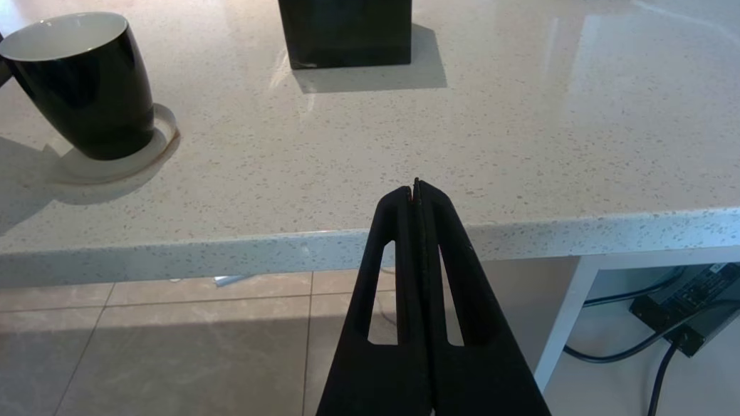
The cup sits 327 mm from the camera.
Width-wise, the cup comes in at 83 mm.
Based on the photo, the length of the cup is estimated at 119 mm.
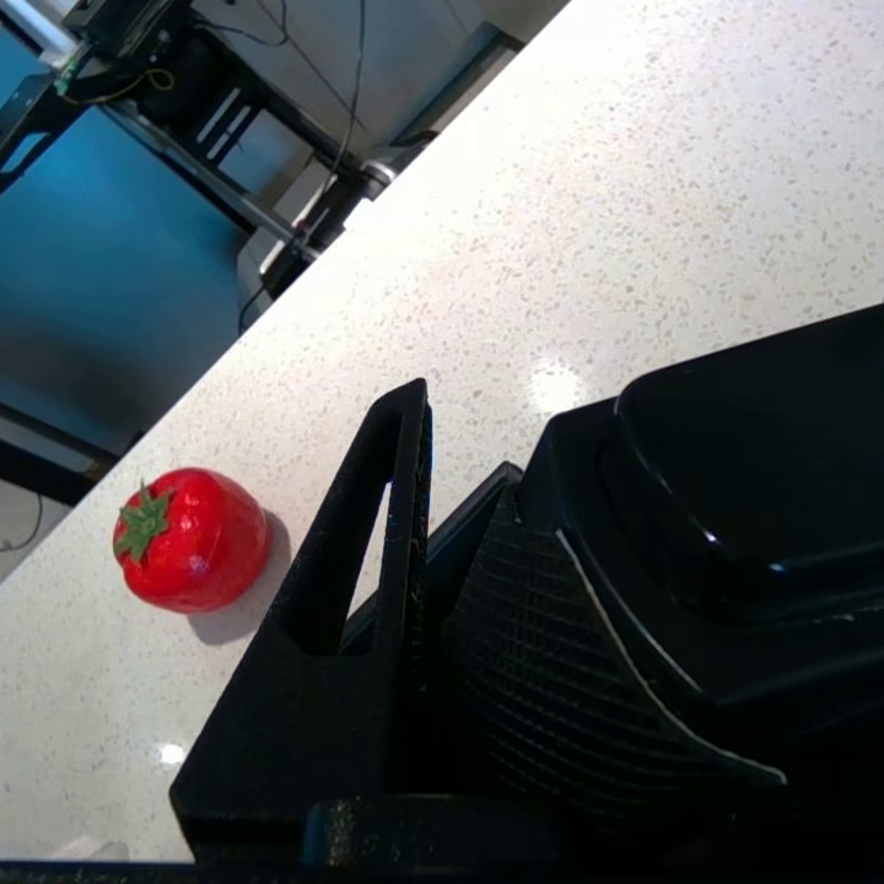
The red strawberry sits 404 mm from the camera.
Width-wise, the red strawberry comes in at 81 mm.
